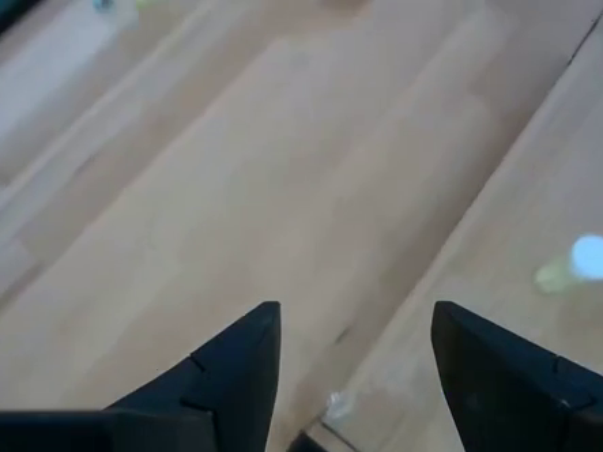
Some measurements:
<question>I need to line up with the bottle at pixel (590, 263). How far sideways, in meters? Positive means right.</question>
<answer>0.152</answer>
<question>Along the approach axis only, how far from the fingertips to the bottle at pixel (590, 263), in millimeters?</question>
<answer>143</answer>
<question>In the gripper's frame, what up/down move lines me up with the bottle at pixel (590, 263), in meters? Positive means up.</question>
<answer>-0.040</answer>
